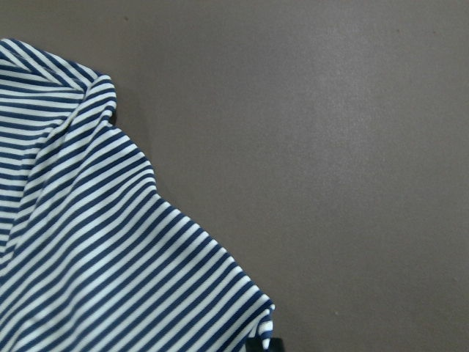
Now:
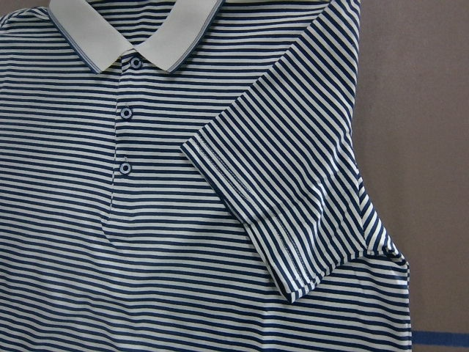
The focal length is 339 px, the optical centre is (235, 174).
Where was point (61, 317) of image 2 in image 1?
out of view
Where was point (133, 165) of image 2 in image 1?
out of view
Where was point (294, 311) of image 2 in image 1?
out of view
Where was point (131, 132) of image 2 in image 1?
out of view
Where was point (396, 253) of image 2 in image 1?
out of view
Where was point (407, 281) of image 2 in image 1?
out of view
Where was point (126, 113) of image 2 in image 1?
out of view
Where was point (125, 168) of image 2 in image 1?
out of view
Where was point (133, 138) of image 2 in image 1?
out of view
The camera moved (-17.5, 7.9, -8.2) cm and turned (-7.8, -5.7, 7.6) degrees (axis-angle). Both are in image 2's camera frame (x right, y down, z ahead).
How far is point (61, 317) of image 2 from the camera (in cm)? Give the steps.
In image 1: out of view, so can't triangulate
Depth ≈ 30.0 cm
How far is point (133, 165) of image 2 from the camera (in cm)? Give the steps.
In image 1: out of view, so can't triangulate
Depth ≈ 30.6 cm
